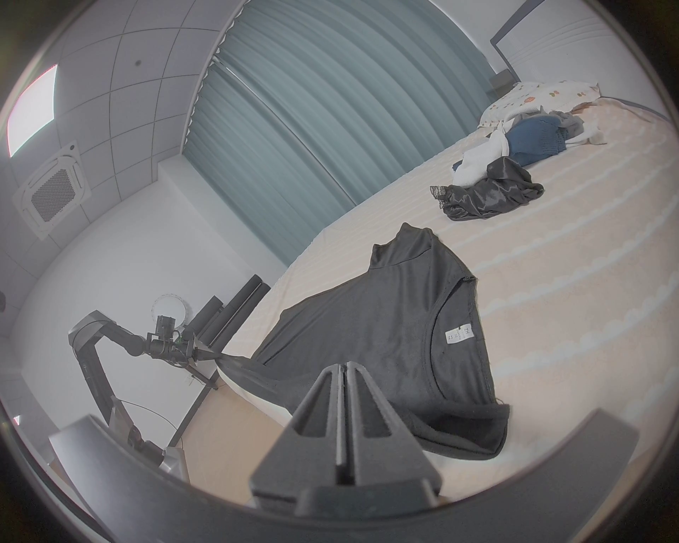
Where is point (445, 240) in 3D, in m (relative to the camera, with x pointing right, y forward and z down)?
(0.214, 0.335, -0.063)

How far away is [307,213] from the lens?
204.6 centimetres

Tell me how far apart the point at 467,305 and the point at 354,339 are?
0.619 feet

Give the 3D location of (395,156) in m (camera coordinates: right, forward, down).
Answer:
(0.468, 1.341, -0.959)

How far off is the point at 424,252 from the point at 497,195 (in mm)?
179

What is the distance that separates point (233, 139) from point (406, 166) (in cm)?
195.9

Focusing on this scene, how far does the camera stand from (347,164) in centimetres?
152.4

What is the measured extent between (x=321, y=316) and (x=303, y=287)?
1.093 ft

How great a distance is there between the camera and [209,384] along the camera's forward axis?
6.003 ft

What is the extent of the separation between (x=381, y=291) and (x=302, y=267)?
782mm

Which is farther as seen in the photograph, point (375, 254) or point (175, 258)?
point (175, 258)

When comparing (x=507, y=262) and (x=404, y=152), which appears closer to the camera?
(x=507, y=262)

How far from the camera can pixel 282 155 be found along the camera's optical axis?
5.442 feet

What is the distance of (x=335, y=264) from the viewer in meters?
0.697

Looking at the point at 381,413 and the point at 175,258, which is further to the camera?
the point at 175,258

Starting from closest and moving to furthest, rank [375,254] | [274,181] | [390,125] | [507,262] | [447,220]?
[507,262] → [447,220] → [375,254] → [390,125] → [274,181]

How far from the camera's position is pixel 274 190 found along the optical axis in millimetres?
1974

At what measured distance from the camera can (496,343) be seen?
14.6cm

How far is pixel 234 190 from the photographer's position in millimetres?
2182

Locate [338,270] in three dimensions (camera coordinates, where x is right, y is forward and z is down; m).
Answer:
(0.000, 0.619, -0.003)

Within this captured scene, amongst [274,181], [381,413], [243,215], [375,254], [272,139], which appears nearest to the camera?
[381,413]

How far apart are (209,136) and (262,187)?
1.108 meters

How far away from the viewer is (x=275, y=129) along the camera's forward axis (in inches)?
58.54
